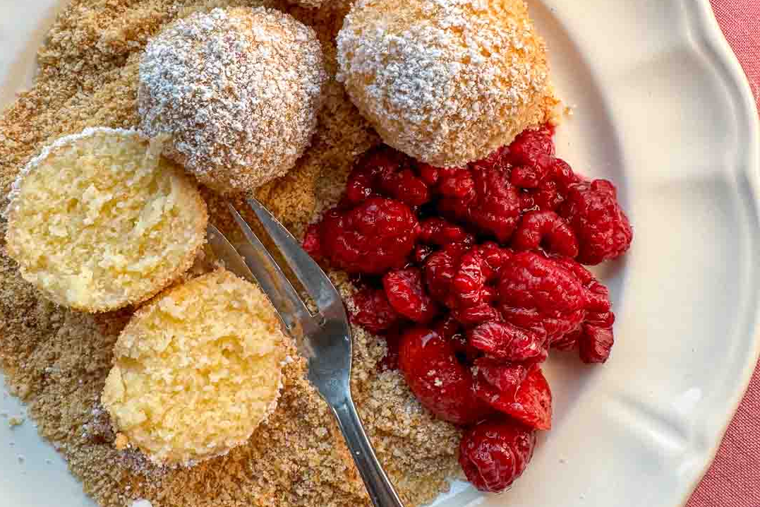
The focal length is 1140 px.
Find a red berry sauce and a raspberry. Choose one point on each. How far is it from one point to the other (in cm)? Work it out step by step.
Red berry sauce: pixel (480, 285), depth ≈ 26.8 cm
Raspberry: pixel (437, 377), depth ≈ 26.7 cm
Difference across the image ≈ 2.4 cm
Depth difference = 26.8 − 26.7 = 0.1 cm
Distance = √(difference across the image² + depth difference²) = √(2.4² + 0.1²) = 2.4 cm
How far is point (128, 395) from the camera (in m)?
0.259
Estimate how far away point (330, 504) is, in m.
0.276
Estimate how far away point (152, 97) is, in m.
0.253
